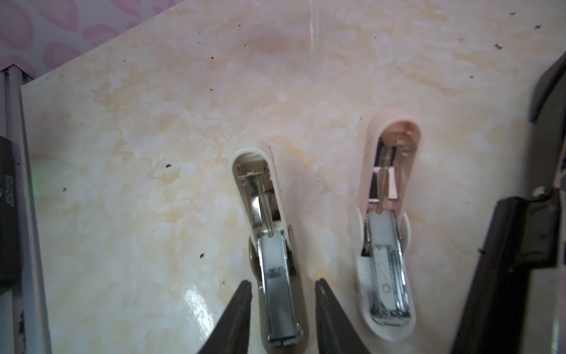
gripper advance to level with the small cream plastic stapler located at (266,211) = 32 millimeters
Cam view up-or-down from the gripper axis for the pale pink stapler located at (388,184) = up
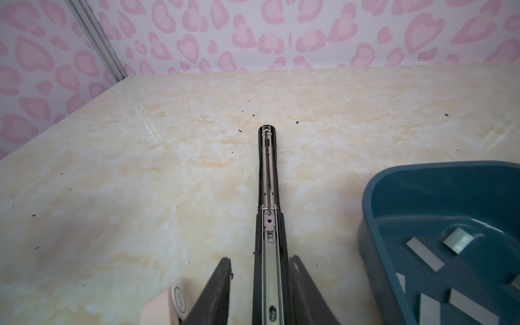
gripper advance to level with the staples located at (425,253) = 51 millimeters
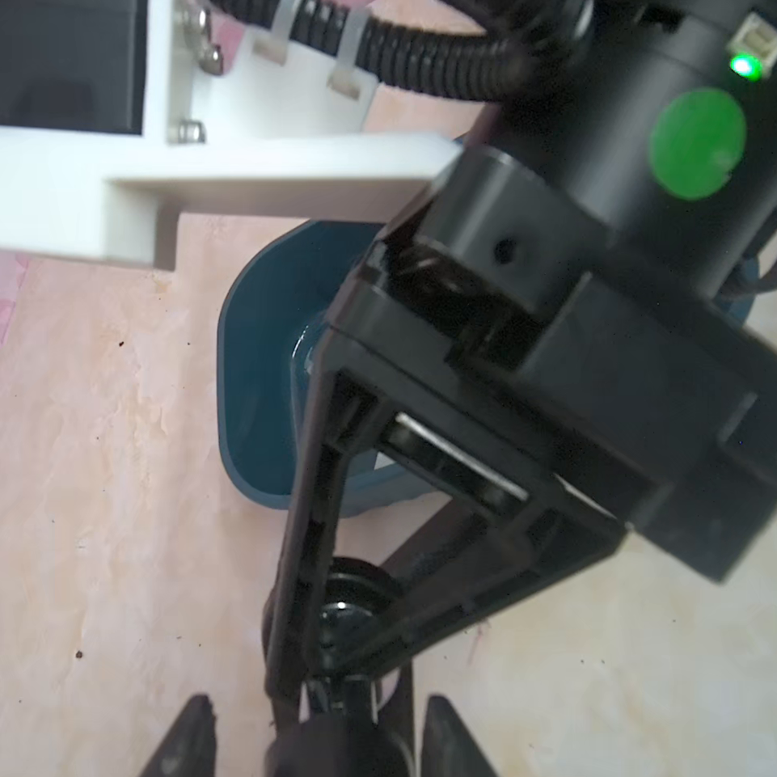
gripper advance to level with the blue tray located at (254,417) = 222 millimeters
